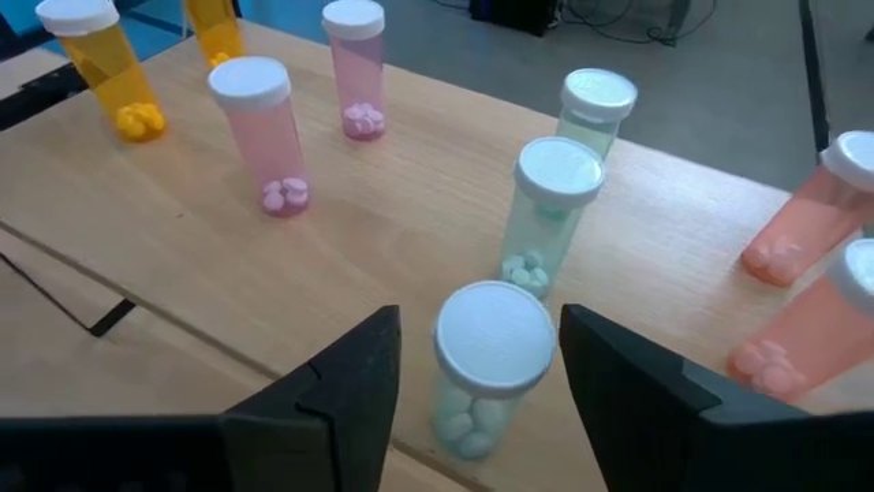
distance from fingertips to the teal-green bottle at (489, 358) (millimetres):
20
